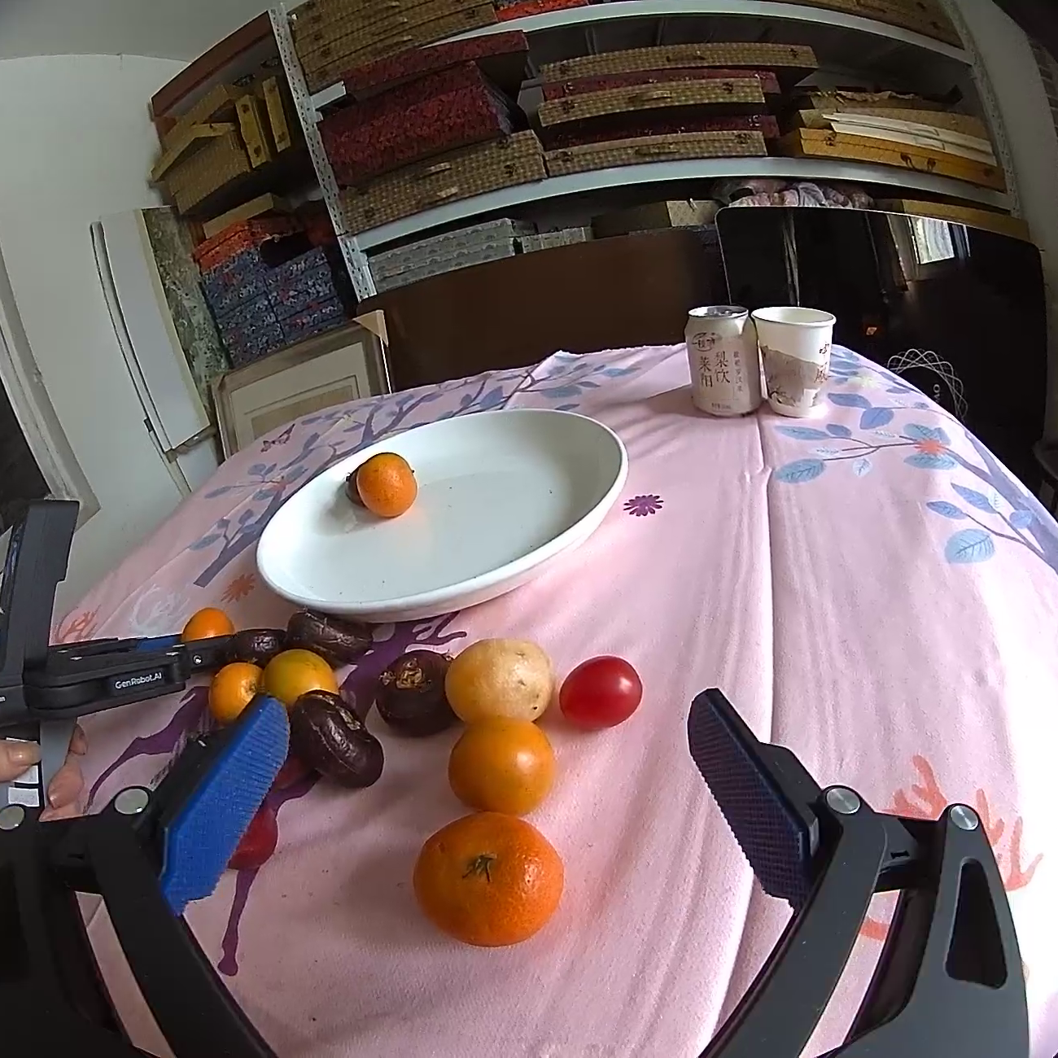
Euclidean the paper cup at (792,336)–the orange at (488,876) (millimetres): 395
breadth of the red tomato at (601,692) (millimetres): 32
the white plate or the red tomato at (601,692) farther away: white plate
